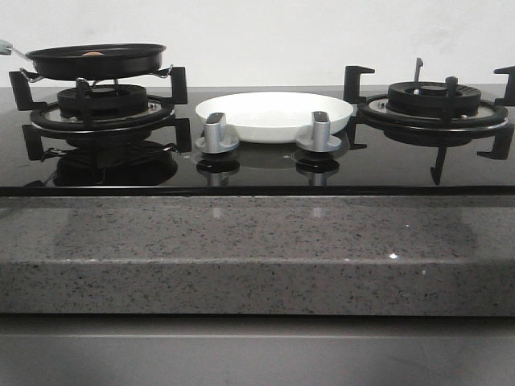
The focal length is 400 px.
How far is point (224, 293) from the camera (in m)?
0.240
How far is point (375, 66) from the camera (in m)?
0.769
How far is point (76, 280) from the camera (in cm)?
23.8
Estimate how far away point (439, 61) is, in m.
0.763
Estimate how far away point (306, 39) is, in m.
0.752
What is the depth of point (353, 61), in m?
0.764
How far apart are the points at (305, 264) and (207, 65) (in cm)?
63.0
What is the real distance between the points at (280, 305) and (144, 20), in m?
0.682
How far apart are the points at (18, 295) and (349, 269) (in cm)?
20.2
